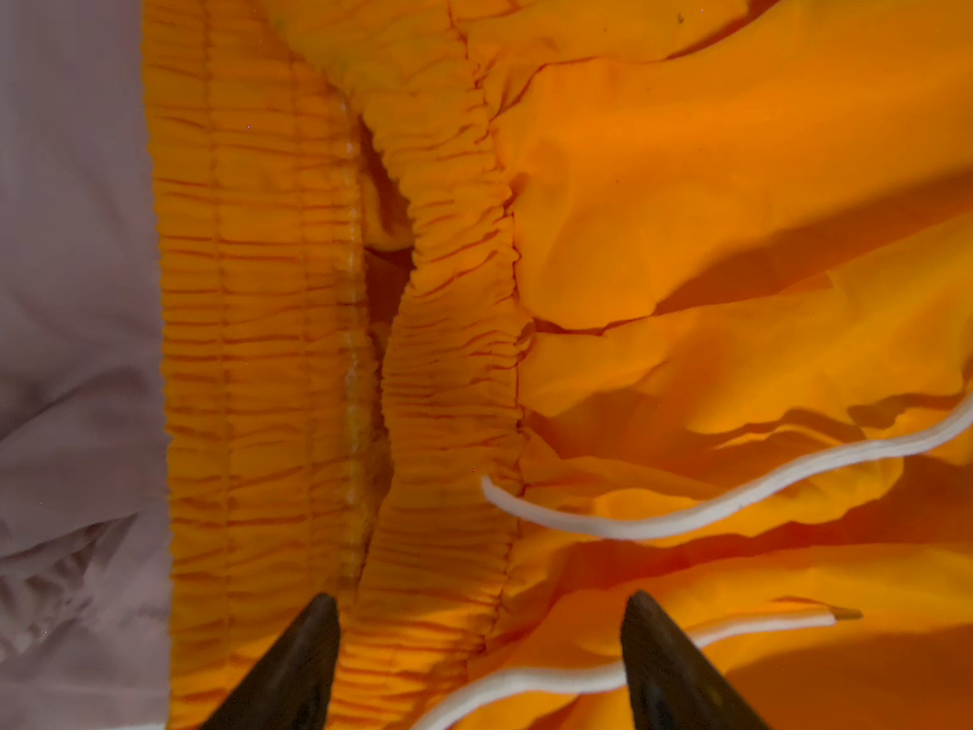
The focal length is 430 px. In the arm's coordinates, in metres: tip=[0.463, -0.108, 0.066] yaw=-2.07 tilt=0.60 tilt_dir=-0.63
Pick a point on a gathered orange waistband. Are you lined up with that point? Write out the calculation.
Gathered orange waistband: at (268, 329)
Where the gripper would land, going straight down: (464, 569)
Gap right in the image: about -0.056 m
Gap up in the image: about 0.064 m
Image right, in the arm's axes = (cos(yaw), sin(yaw)) = (cos(-2.07), sin(-2.07)) = (-0.479, -0.878)
Image up, in the arm's axes = (-sin(yaw), cos(yaw)) = (0.878, -0.479)
Move = gap right * image right + gap up * image up = -0.056 * (-0.479, -0.878) + 0.064 * (0.878, -0.479) = (0.083, 0.019) m
New position = tip + move = (0.463, -0.108) + (0.083, 0.019) = (0.546, -0.089) m
Length of the move = sqrt(0.083^2 + 0.019^2) = 0.085 m
Lined up (within 0.02 m)? 0.085 >= 0.02, so no
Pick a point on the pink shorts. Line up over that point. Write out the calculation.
Pink shorts: at (6, 329)
Where the gripper would land, going straight down: (464, 569)
Gap right in the image: about -0.113 m
Gap up in the image: about 0.061 m
Image right, in the arm's axes = (cos(yaw), sin(yaw)) = (cos(-2.07), sin(-2.07)) = (-0.479, -0.878)
Image up, in the arm's axes = (-sin(yaw), cos(yaw)) = (0.878, -0.479)
Move = gap right * image right + gap up * image up = -0.113 * (-0.479, -0.878) + 0.061 * (0.878, -0.479) = (0.108, 0.070) m
New position = tip + move = (0.463, -0.108) + (0.108, 0.070) = (0.571, -0.038) m
Length of the move = sqrt(0.108^2 + 0.070^2) = 0.129 m
Lined up already (within 0.02 m)? 0.129 >= 0.02, so no
